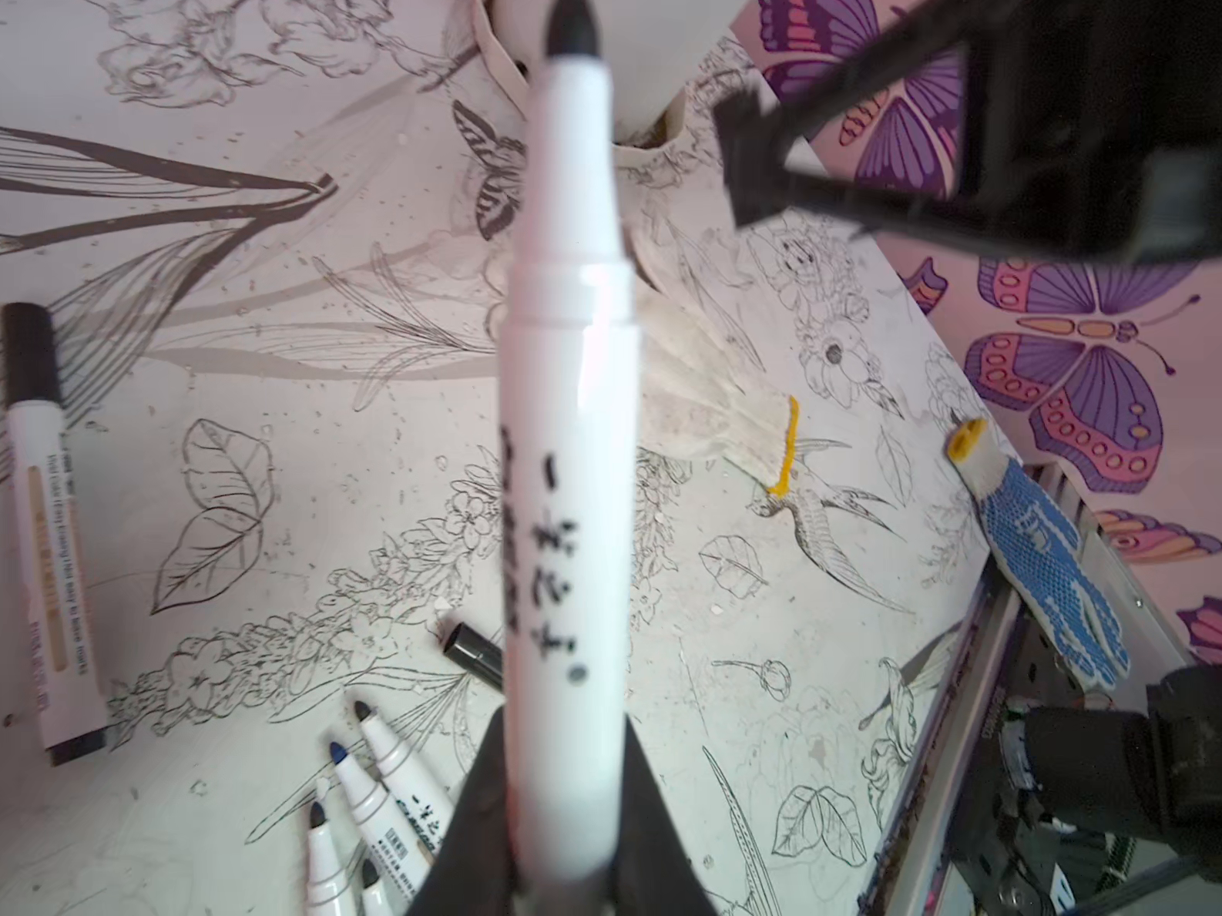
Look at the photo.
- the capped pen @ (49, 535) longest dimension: 0.137 metres.
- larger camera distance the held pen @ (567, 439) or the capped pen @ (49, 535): The capped pen.
